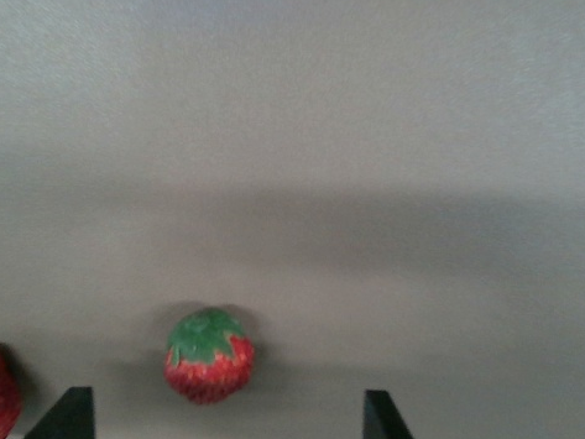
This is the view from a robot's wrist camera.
more distant of pixel (x=230, y=55) / pixel (x=397, y=421): pixel (x=230, y=55)
pixel (x=42, y=46) range from camera: 16.1 centimeters
depth to pixel (x=429, y=64): 17.3 centimeters
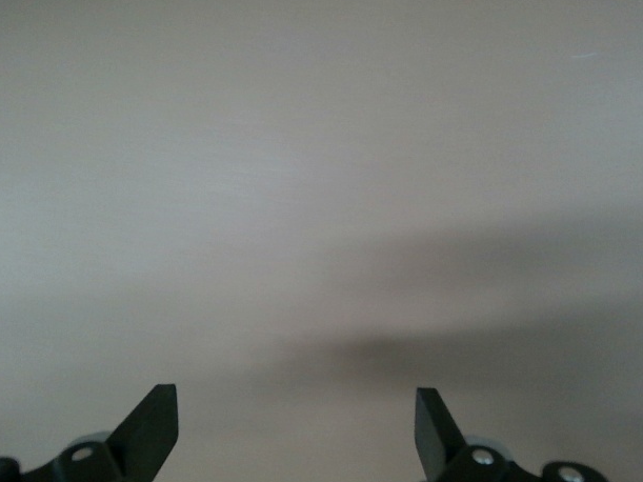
more distant of pixel (x=631, y=154) / pixel (x=115, y=224): pixel (x=115, y=224)
pixel (x=447, y=138) range from camera: 23.5 centimeters
depth to pixel (x=561, y=372): 23.7 centimeters
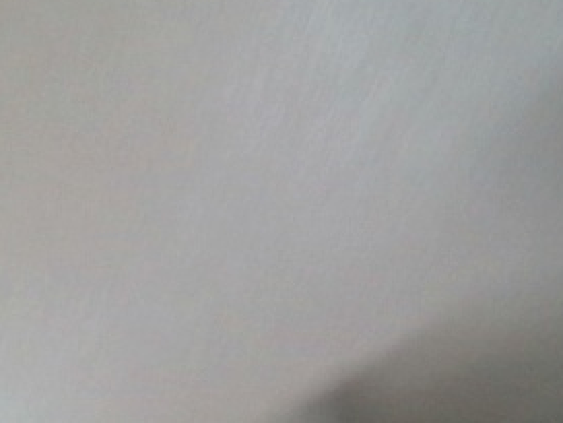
more distant of pixel (x=277, y=261) / pixel (x=547, y=178): pixel (x=277, y=261)
pixel (x=388, y=27) range from camera: 18.4 centimeters
depth to pixel (x=97, y=13): 21.3 centimeters
